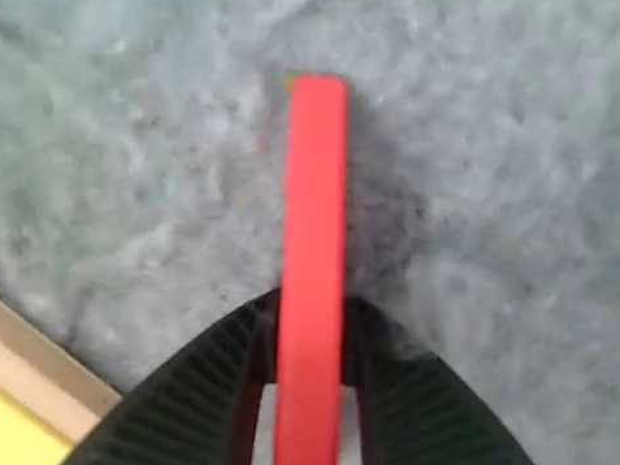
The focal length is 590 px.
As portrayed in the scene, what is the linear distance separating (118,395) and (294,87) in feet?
0.270

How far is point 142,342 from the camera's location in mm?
133

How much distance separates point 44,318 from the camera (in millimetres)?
133

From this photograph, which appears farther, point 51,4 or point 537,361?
point 537,361

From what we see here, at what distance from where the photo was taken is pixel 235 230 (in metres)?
0.121

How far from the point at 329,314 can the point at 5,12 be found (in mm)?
76

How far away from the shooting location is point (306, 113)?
0.102m

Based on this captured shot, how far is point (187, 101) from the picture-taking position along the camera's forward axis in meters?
0.108

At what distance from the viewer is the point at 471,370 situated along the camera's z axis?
13.4cm

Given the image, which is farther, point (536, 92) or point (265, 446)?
point (265, 446)

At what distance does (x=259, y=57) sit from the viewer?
104 millimetres

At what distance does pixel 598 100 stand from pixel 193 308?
0.296 feet

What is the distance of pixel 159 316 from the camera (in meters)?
0.130

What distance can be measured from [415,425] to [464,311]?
4.3 cm

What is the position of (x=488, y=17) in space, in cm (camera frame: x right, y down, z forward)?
(3.0, -3.6, 9.8)

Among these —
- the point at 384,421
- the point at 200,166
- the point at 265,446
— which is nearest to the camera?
the point at 384,421

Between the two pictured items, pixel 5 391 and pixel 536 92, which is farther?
pixel 5 391

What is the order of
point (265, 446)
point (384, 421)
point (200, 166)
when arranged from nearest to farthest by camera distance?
point (384, 421)
point (200, 166)
point (265, 446)

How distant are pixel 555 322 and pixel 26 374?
113 mm

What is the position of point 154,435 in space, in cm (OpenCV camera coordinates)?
(-2.3, 2.9, 8.8)

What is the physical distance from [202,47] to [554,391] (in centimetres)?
10.7

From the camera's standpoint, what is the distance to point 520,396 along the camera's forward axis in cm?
13.7

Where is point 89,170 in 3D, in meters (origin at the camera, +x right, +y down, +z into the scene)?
(-0.043, -0.012, 0.116)
